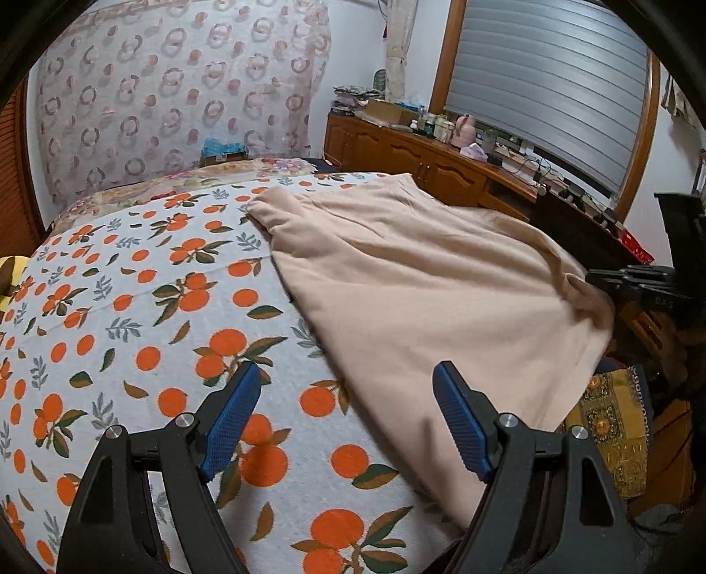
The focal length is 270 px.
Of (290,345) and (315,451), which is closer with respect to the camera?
(315,451)

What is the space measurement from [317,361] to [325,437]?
0.05 meters

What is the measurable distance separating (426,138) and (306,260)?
5.469 ft

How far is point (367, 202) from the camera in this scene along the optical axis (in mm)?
317

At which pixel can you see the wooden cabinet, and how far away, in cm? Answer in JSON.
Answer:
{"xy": [423, 163], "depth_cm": 138.0}

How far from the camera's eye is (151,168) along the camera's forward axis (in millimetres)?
1398

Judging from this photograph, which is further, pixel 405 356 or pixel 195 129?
pixel 195 129

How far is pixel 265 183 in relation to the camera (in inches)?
14.61

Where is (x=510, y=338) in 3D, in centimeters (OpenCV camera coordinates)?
(12.6, 3.2, 18.2)

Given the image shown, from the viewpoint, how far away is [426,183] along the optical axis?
1404 millimetres

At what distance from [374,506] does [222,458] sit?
9.0cm

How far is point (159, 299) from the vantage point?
183 millimetres

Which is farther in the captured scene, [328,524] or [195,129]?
[195,129]

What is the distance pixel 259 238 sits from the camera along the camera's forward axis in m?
0.26

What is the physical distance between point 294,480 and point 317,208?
265mm

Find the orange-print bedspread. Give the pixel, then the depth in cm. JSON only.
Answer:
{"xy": [132, 318], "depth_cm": 16.4}

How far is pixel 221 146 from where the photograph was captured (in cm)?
156.4

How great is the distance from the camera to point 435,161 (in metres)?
1.31

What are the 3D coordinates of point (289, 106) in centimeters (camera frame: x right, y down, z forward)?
(-43.3, -144.4, 166.5)
